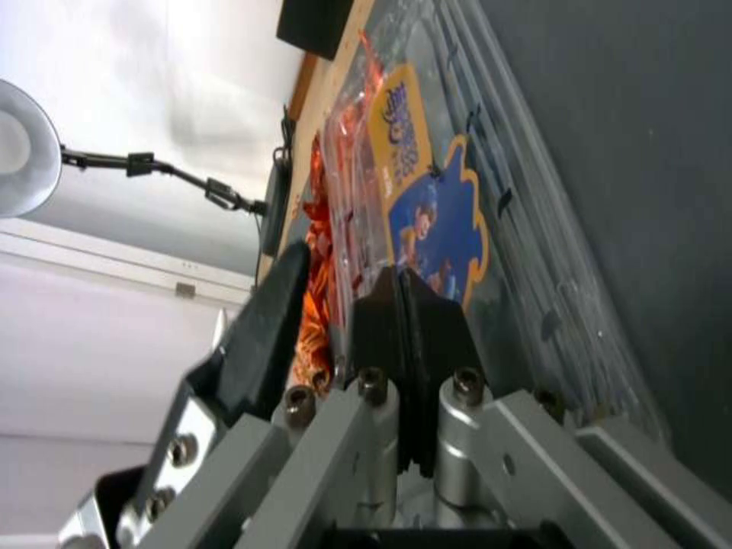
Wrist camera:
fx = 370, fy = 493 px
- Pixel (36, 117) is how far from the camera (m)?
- 0.450 m
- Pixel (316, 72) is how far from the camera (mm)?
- 620 mm
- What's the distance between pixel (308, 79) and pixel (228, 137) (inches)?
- 9.9 in
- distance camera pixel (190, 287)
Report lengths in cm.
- 92.0 cm
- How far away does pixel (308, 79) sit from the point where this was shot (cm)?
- 65.8 cm
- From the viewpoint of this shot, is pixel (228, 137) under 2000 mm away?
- yes
